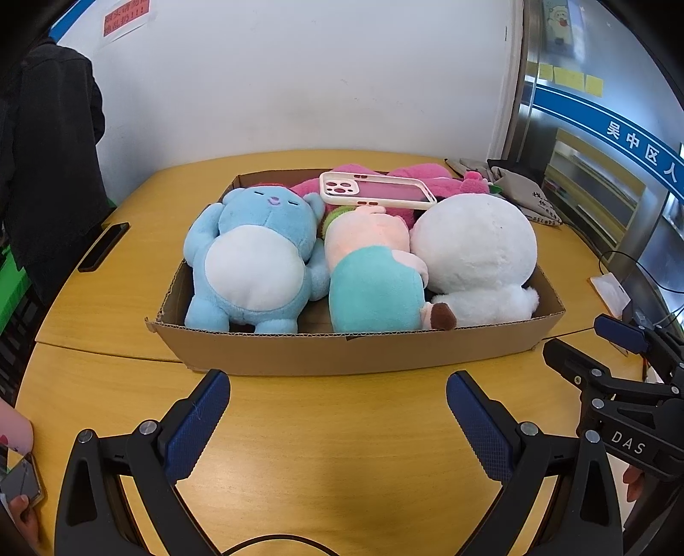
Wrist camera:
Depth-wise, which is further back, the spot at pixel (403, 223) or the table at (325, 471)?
the spot at pixel (403, 223)

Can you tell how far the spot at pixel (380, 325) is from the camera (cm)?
about 21.4 centimeters

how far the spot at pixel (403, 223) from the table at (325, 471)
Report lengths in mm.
about 262 millimeters

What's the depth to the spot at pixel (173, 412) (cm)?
about 7.1 centimeters

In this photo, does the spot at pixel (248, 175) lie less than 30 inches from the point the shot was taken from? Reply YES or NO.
YES

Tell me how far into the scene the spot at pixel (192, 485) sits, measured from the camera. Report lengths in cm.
about 17.0 centimeters

